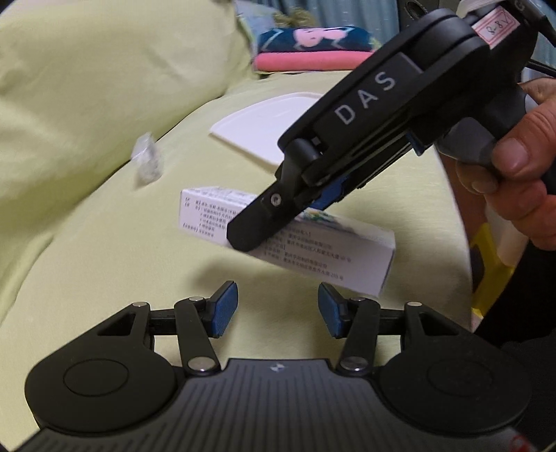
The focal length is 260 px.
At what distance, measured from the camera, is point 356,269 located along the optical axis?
12.1 cm

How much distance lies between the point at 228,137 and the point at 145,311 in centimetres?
36.5

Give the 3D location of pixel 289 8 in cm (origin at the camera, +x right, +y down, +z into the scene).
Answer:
(7.0, -160.7, 143.3)

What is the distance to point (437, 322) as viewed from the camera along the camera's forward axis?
7.7 cm

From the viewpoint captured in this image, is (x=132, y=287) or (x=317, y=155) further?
(x=132, y=287)

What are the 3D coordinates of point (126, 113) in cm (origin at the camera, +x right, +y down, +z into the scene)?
(-33.5, -24.6, 46.1)

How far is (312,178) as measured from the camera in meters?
0.080

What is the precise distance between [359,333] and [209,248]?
0.622 ft

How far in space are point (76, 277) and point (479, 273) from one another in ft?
2.509

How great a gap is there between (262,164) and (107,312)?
0.250 meters

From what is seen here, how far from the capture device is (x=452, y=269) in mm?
167

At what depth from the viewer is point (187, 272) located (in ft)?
0.724

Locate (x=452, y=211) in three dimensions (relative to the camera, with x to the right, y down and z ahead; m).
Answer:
(0.166, -0.014, 0.212)

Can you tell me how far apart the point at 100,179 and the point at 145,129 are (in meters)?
0.157

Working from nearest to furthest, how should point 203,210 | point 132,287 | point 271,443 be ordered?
point 271,443 → point 203,210 → point 132,287

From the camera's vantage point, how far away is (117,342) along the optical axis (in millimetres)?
61

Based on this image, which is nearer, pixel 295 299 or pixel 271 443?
pixel 271 443

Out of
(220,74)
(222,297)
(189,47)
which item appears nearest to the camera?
(222,297)

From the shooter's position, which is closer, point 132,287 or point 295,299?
point 295,299

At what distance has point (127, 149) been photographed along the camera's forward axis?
49.2 centimetres

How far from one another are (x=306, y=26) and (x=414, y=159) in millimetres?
1325

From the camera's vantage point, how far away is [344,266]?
0.123m

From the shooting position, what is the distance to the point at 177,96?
1.940ft
